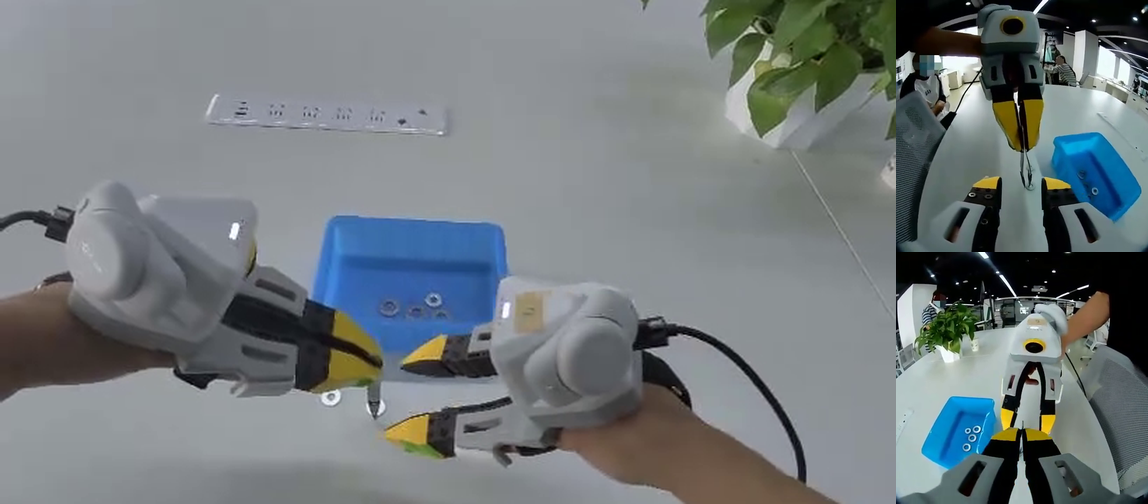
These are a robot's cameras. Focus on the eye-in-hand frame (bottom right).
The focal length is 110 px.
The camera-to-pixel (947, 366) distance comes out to 51.0 cm.
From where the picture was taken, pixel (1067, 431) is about 21.0 cm away.
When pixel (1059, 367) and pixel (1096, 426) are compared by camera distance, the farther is pixel (1096, 426).
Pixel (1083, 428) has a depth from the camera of 20.8 cm.
